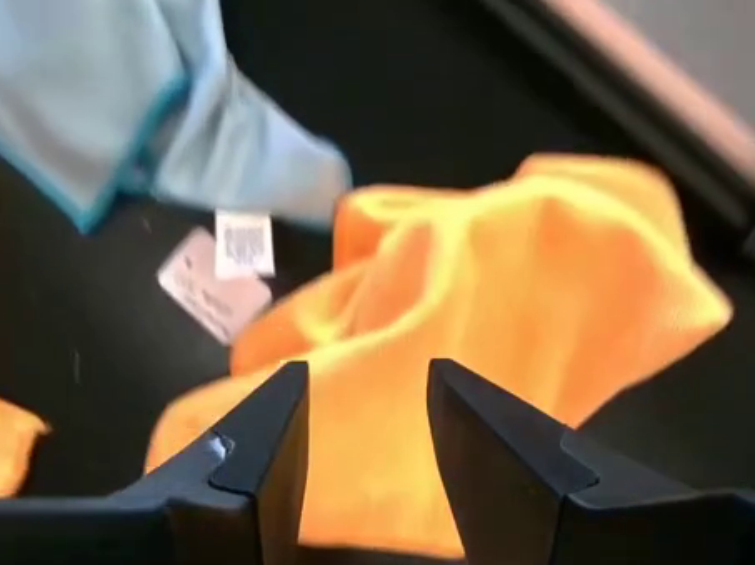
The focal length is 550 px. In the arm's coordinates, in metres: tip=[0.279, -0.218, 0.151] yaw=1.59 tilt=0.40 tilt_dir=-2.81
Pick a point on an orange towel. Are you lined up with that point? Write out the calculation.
Orange towel: at (469, 334)
Spot straight below the gripper: (392, 352)
Gap right in the image ≈ 0.028 m
Gap up in the image ≈ 0.007 m
Image right, in the arm's axes = (cos(yaw), sin(yaw)) = (cos(1.59), sin(1.59)) = (-0.019, 1.000)
Image up, in the arm's axes = (-sin(yaw), cos(yaw)) = (-1.000, -0.019)
Move = gap right · image right + gap up · image up = 0.028 · (-0.019, 1.000) + 0.007 · (-1.000, -0.019) = (-0.008, 0.028) m
Target = tip + move = (0.279, -0.218) + (-0.008, 0.028) = (0.271, -0.190) m
Distance to move = √((-0.008)² + 0.028²) = 0.029 m
Lined up (within 0.02 m)? 0.029 ≥ 0.02, so no
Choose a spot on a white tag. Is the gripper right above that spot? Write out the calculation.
White tag: at (224, 264)
Spot straight below the gripper: (392, 352)
Gap right in the image ≈ -0.073 m
Gap up in the image ≈ 0.035 m
Image right, in the arm's axes = (cos(yaw), sin(yaw)) = (cos(1.59), sin(1.59)) = (-0.019, 1.000)
Image up, in the arm's axes = (-sin(yaw), cos(yaw)) = (-1.000, -0.019)
Move = gap right · image right + gap up · image up = -0.073 · (-0.019, 1.000) + 0.035 · (-1.000, -0.019) = (-0.034, -0.074) m
Target = tip + move = (0.279, -0.218) + (-0.034, -0.074) = (0.245, -0.292) m
Distance to move = √((-0.034)² + (-0.074)²) = 0.081 m
Lined up (within 0.02 m)? 0.081 ≥ 0.02, so no
